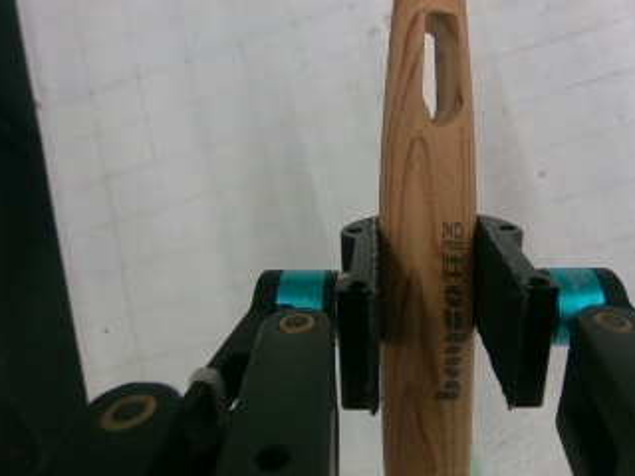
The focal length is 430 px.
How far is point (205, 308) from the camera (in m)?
0.167
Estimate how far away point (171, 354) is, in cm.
16.8
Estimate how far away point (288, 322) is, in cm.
7.1
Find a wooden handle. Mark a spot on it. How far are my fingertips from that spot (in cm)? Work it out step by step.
Where the fingertips would meet: pixel (417, 262), depth ≈ 11.2 cm
Wooden handle: pixel (425, 199), depth ≈ 9.1 cm
Ahead = object depth - fingertip depth = 9.1 - 11.2 = -2.1 cm
Right of the fingertips ≈ 0.0 cm
Down from the fingertips ≈ -1.5 cm
Straight-line distance = √(ahead² + right² + down²) = √((-2.1)² + 0.0² + (-1.5)²) = 2.6 cm
